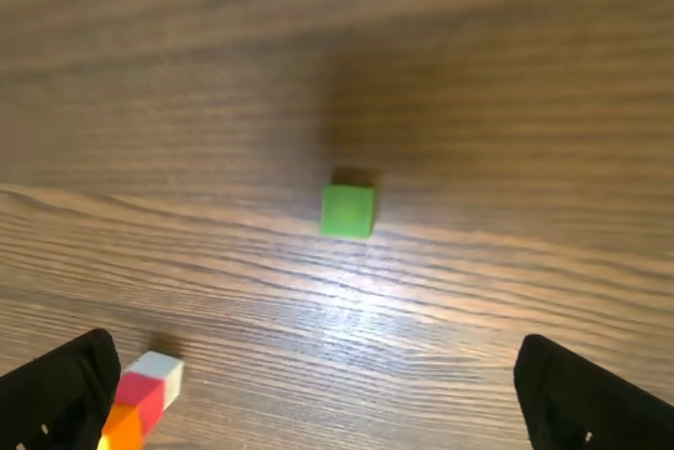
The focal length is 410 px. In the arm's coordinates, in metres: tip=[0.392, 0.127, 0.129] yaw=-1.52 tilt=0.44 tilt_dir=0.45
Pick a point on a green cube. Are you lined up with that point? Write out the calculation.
Green cube: at (348, 209)
Where the gripper would land: (361, 258)
Gap right in the image ≈ -0.005 m
Gap up in the image ≈ 0.030 m
Image right, in the arm's axes = (cos(yaw), sin(yaw)) = (cos(-1.52), sin(-1.52)) = (0.051, -0.999)
Image up, in the arm's axes = (-sin(yaw), cos(yaw)) = (0.999, 0.051)
Move = gap right × image right + gap up × image up = -0.005 × (0.051, -0.999) + 0.030 × (0.999, 0.051) = (0.030, 0.007) m
New position = tip + move = (0.392, 0.127) + (0.030, 0.007) = (0.422, 0.134) m
Distance to move = √(0.030² + 0.007²) = 0.031 m
Lined up (within 0.02 m)? 0.031 ≥ 0.02, so no
